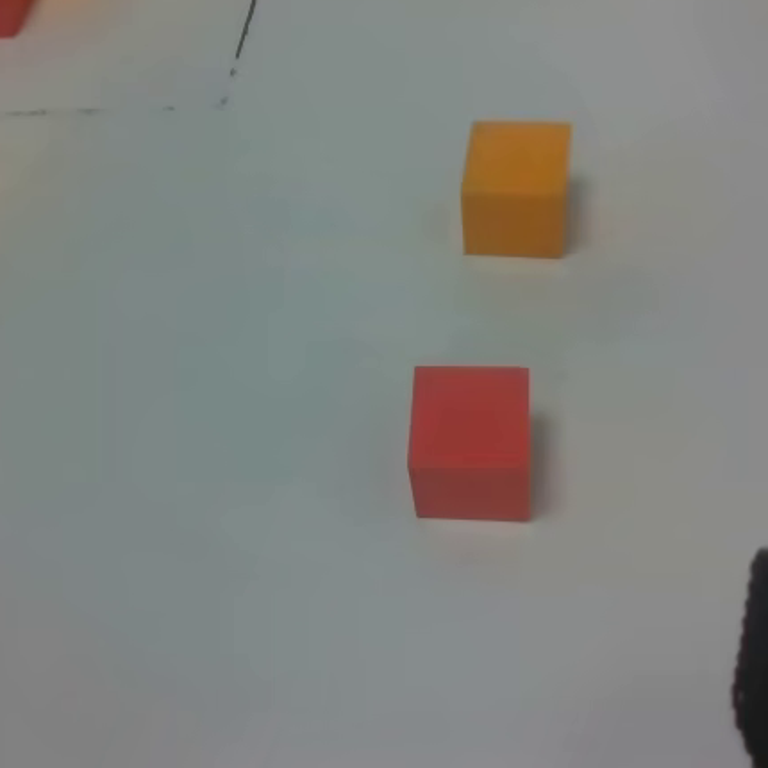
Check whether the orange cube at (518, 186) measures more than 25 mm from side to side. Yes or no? Yes.
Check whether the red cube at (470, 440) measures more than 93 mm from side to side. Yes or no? No.
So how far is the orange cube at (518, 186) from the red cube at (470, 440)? 117 mm.
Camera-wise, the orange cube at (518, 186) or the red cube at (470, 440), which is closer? The red cube.
